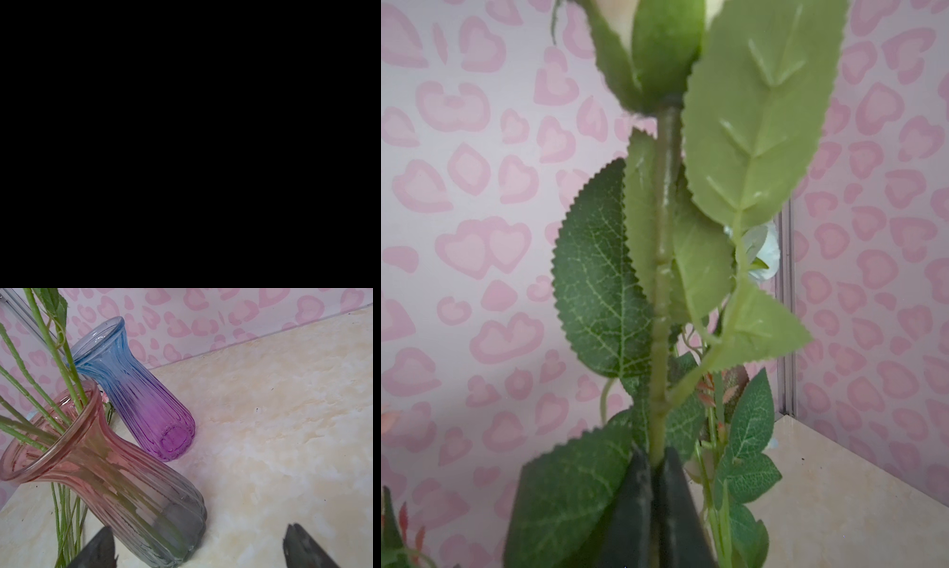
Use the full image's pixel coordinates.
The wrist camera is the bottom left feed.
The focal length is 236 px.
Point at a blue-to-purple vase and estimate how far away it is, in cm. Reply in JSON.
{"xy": [142, 396], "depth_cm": 35.7}
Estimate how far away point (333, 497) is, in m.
0.26
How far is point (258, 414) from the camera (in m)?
0.39
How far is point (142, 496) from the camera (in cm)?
23.8
